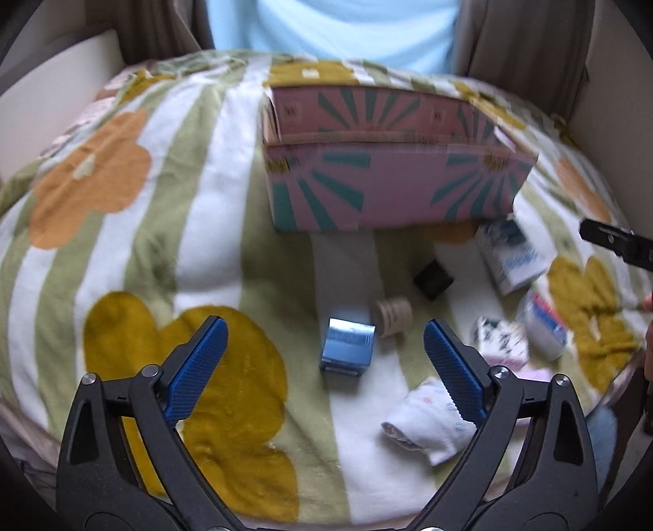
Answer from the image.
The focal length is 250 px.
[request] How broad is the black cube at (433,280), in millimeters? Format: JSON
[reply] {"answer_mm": 34}
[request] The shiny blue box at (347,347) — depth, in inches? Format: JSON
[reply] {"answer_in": 7.0}
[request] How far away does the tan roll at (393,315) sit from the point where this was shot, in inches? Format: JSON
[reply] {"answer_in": 8.1}
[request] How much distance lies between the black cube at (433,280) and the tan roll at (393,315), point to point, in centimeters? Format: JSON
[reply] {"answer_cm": 6.2}
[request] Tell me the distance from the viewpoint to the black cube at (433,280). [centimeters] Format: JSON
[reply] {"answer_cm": 23.3}
